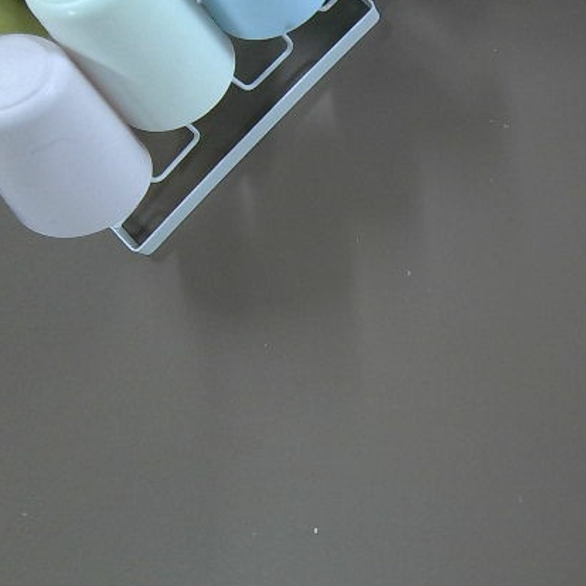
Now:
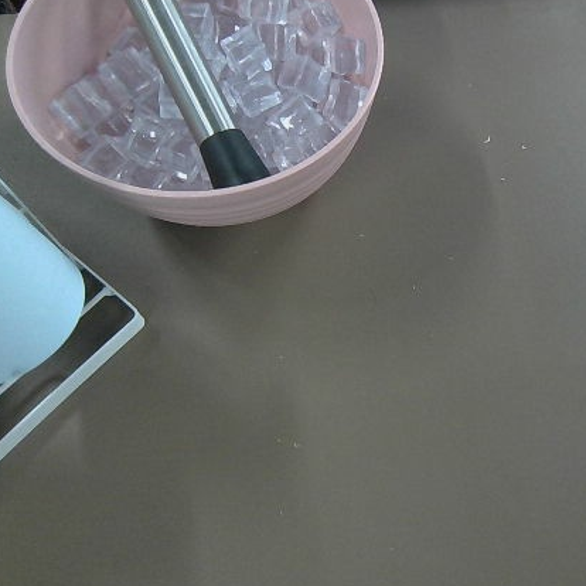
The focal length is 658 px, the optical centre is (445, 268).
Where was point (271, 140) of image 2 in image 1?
out of view
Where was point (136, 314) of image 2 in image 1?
[372, 8]
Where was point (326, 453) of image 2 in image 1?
[533, 135]
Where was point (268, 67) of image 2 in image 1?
out of view
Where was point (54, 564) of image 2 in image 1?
[317, 204]
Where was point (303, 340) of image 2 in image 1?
[516, 35]
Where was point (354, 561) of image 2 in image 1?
[553, 224]
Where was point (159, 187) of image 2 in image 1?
out of view
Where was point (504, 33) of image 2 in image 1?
out of view
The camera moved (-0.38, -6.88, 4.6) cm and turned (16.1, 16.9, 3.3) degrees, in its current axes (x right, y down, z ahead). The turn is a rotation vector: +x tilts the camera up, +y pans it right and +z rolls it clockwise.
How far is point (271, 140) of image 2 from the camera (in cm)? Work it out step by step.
In image 1: out of view, so can't triangulate
Estimated depth ≈ 37.5 cm
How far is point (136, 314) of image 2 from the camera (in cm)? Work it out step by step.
In image 1: (372, 8)
Lens distortion: small
Without the rotation = (372, 8) rotated by (-16.1, -16.9, -3.3) degrees = (164, 204)
Disparity in y = 204 − 314 = -110 px
Pixels from centre = 204 − 268 = -64 px
Depth = (focal length × move down − pixels from centre × move ahead) / disparity = (658 × (-6.88) − (-64) × 4.6) / (-110) = (-4527.04 − (-294.4)) / (-110) = -4232.64 / (-110) = 38.5 cm
